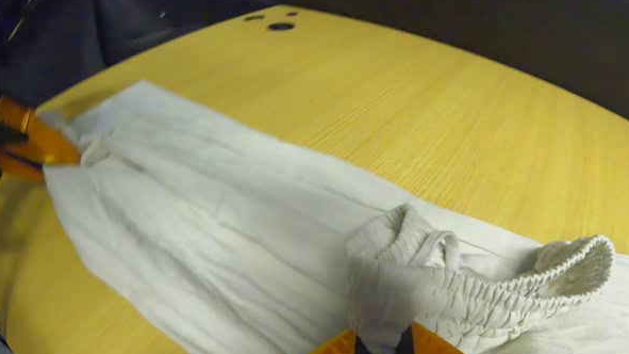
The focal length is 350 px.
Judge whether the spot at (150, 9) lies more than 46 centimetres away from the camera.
yep

